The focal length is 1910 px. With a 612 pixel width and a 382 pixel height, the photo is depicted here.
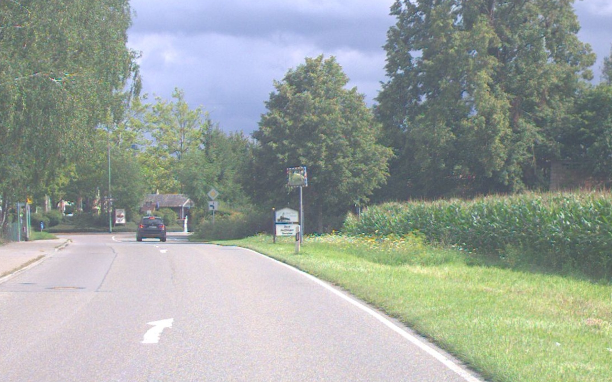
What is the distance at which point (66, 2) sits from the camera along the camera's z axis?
225ft

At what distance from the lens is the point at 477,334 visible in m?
22.7

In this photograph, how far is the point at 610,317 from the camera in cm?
2696

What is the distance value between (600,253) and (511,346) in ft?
84.6

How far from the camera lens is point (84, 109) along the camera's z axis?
6755 cm

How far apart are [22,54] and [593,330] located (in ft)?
146

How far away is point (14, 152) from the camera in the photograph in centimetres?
6856

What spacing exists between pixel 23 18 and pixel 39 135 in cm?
524

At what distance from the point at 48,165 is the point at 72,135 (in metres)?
5.77

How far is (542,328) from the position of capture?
23.7 meters

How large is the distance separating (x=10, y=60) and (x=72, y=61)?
2.32m

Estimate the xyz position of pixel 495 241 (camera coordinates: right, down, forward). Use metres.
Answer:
(6.13, 1.64, 61.66)

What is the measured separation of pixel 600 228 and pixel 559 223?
4.94 m

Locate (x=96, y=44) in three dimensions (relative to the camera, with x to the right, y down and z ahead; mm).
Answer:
(-7653, -5340, 69962)

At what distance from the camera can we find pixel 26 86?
65.4m

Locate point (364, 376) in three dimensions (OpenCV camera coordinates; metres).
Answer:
(0.56, 1.75, 18.06)

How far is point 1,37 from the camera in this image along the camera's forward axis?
66374mm

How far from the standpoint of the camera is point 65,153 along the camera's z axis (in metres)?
78.8
